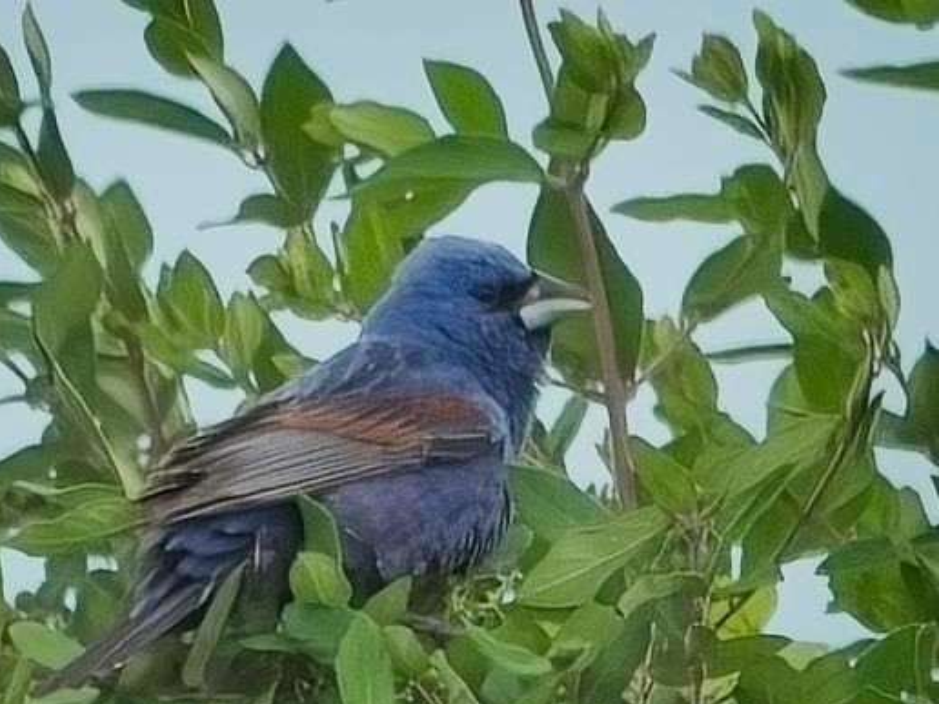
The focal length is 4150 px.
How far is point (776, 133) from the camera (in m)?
0.79
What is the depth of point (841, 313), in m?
0.77
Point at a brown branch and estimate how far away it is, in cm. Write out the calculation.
Pixel: (605, 342)
Endpoints: (575, 175), (630, 506)
Size in the image = √((630 - 575)² + (506 - 175)²) = 336 px
Real size ≈ 6.6 cm
Distance from the camera = focal length × real size / size in the image = 4150 × 6.6 / 336 = 81.5 cm
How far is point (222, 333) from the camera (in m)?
0.87
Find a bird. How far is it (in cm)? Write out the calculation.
Pixel: (359, 448)
Endpoints: (46, 684), (577, 288)
Size in the image = √((577 - 46)² + (684 - 288)²) = 662 px
Real size ≈ 16.4 cm
Distance from the camera = focal length × real size / size in the image = 4150 × 16.4 / 662 = 102.8 cm
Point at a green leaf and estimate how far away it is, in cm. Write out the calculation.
Pixel: (794, 111)
Endpoints: (761, 11), (817, 235)
Size in the image = √((817 - 761)² + (235 - 11)²) = 231 px
Real size ≈ 4.3 cm
Distance from the camera = focal length × real size / size in the image = 4150 × 4.3 / 231 = 77.3 cm
